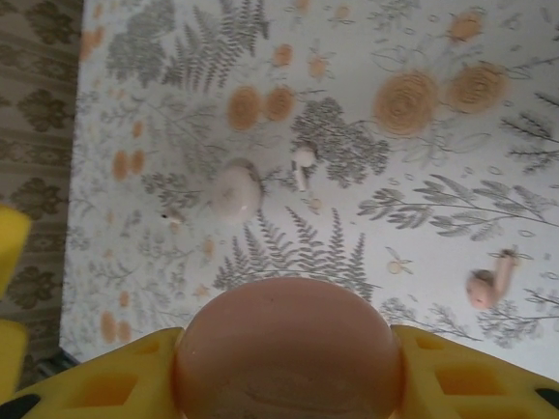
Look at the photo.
Q: how far away is the surface at [216, 299] from the camera in this shot
Report lengths in centimetres. Just the number.
A: 7.7
Q: From the camera, how far is the surface at [504, 178] (centimetres)? Just the number.
A: 20.2
Q: I'd like the distance from the camera to the surface at [224, 61]. Report lengths in centimetres. Just the number.
A: 35.1
Q: distance the surface at [172, 348] and the surface at [49, 384]
Report lengths in centimetres. Just the number.
A: 2.4
Q: Does the surface at [421, 348] appear deeper in the image than the surface at [99, 9]?
A: No
Q: camera to the surface at [172, 348] distance pls
Report lengths in centimetres. Just the number.
A: 8.4
